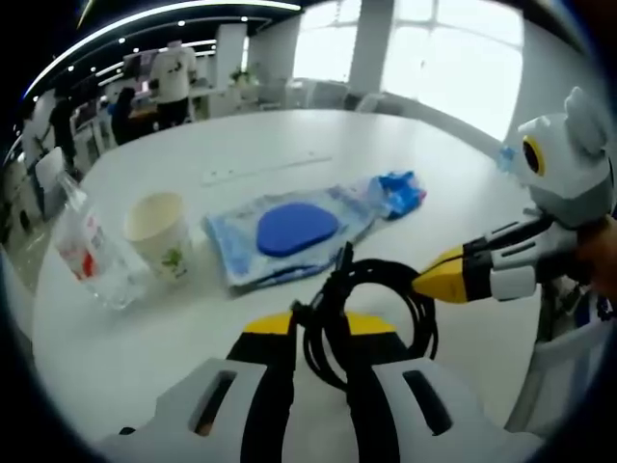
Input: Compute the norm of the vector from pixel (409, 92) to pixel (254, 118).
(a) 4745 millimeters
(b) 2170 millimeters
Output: (b) 2170 millimeters
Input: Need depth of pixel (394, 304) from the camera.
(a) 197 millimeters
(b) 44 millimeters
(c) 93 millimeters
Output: (a) 197 millimeters
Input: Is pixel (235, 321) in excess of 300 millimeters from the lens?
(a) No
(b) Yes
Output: (a) No
